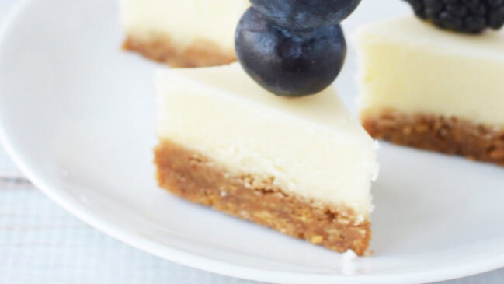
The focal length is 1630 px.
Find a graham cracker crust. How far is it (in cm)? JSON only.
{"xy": [255, 200], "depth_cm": 26.6}
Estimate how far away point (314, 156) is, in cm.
25.9
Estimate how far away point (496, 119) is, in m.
0.285
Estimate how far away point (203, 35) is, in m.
0.314
